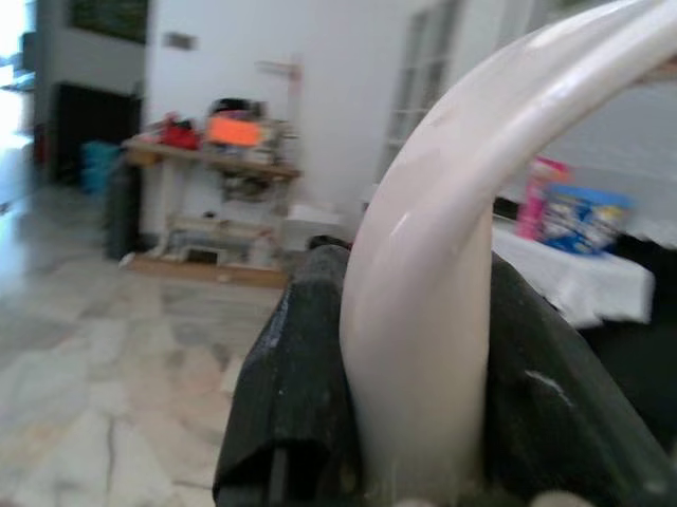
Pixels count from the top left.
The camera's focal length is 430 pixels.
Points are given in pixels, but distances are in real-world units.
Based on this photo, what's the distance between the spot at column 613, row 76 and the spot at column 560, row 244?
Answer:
1103 mm
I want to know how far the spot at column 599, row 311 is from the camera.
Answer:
917 mm
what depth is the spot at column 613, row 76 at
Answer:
73 mm
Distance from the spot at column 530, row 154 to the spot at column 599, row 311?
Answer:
1005 mm
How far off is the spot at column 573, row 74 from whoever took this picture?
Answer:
71 mm
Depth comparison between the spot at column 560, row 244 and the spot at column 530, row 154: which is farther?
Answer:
the spot at column 560, row 244
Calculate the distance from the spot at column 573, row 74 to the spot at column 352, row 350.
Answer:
58 mm
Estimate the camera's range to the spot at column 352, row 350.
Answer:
61 mm
